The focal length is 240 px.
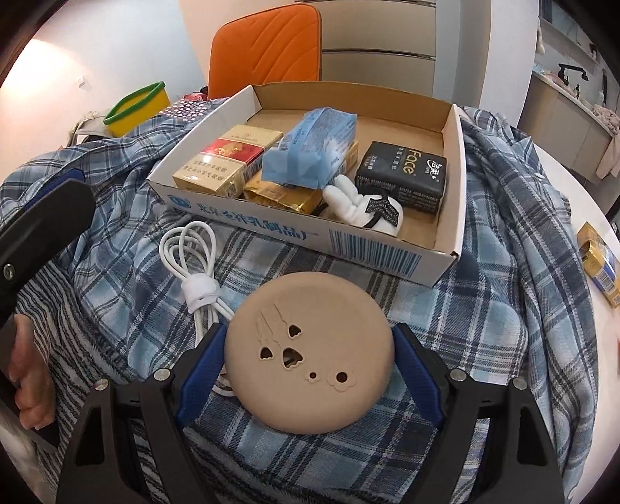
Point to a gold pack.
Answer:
(599, 264)

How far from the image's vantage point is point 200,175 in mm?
158

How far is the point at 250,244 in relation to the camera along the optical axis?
16.2cm

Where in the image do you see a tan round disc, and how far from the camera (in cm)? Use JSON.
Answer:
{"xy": [310, 388], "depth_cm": 8.9}

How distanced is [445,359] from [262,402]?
0.096m

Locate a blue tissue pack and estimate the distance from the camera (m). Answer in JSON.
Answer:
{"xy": [310, 144], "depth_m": 0.128}

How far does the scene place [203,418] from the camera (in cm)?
10.2

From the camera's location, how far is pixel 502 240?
0.436 feet

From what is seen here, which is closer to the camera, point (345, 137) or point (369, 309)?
point (369, 309)

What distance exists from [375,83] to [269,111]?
772 mm

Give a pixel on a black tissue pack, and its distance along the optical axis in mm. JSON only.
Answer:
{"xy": [403, 175], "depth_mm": 146}

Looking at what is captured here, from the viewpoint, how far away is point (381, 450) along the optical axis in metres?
0.084

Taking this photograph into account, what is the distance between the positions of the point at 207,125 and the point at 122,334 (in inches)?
8.43

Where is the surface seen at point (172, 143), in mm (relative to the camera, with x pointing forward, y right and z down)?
(253, -185, -159)

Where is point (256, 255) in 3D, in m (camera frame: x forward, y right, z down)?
(0.156, -0.035, -0.004)

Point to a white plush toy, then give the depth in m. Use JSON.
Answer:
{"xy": [360, 209], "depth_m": 0.132}

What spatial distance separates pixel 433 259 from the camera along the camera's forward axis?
4.00 inches

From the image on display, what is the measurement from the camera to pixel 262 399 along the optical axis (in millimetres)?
87

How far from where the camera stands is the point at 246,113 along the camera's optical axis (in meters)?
0.244

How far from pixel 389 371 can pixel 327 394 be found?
29 mm

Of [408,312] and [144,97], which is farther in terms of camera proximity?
[144,97]

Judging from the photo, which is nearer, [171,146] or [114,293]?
[114,293]
